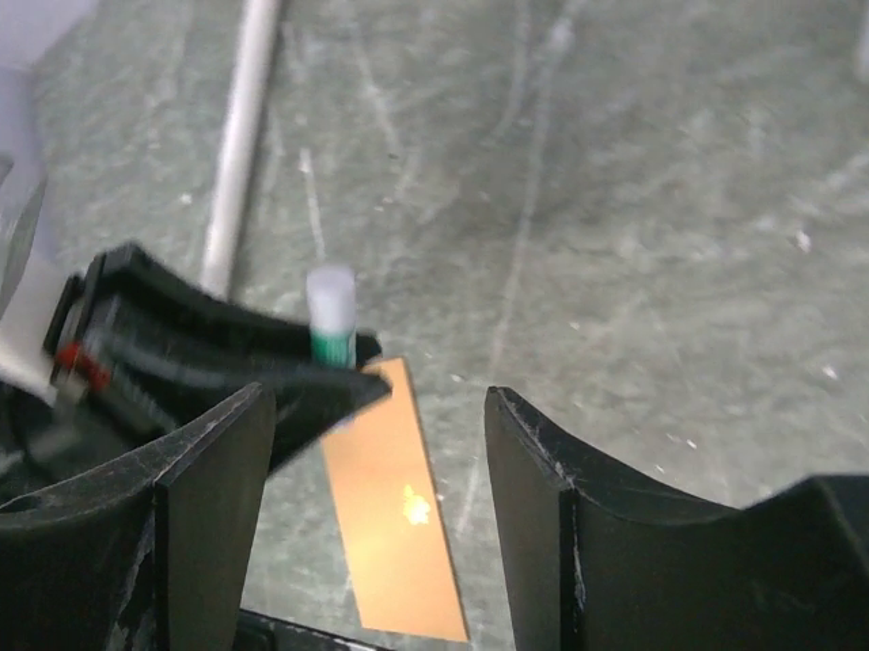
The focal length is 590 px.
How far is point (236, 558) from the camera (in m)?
0.116
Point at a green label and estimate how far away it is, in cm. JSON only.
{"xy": [334, 349], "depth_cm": 25.1}
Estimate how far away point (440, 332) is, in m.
0.438
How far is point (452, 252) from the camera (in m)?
0.426
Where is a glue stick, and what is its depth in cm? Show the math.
Position in the image: (330, 284)
Opposite edges: (330, 265), (330, 365)
Span in pixels = 365 - 265 = 100 px
Real span: about 4.4 cm
Depth = focal length * real span / span in pixels = 590 * 4.4 / 100 = 26.0 cm
